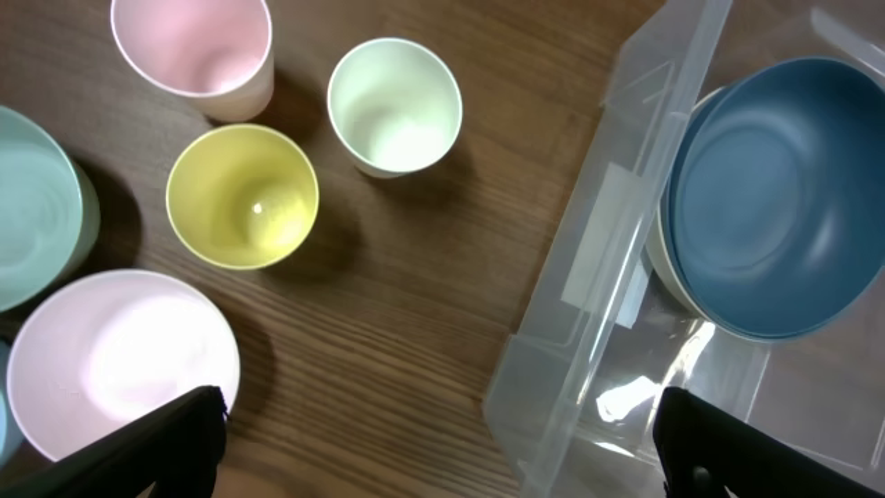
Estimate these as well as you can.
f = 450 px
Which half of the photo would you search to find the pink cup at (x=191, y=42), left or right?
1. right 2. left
2.
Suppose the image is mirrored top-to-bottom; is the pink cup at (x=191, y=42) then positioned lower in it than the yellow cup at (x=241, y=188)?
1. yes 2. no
1.
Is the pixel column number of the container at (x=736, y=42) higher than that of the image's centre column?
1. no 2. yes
2.
